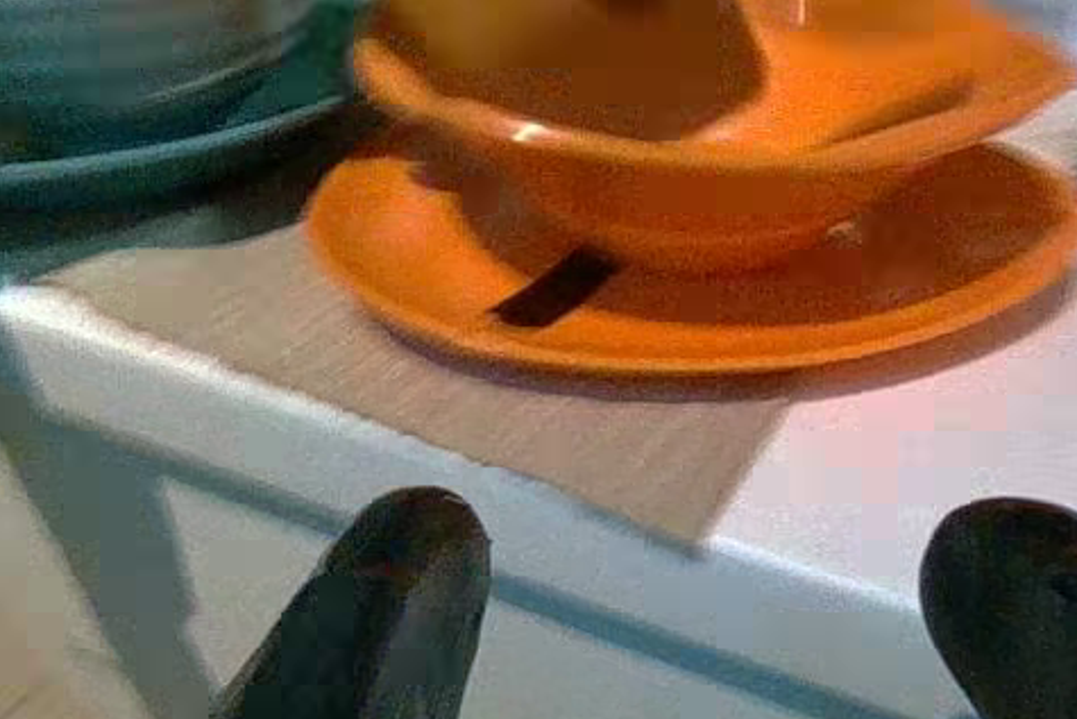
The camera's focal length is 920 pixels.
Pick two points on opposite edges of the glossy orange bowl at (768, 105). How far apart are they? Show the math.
True size ≈ 15.7 cm
Edge pixels: (409, 120), (1057, 93)
Size in pixels = √((1057 − 409)² + (120 − 93)²) = 649 px
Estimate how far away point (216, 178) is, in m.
0.287
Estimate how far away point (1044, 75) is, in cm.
22.9
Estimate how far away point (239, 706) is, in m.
0.064
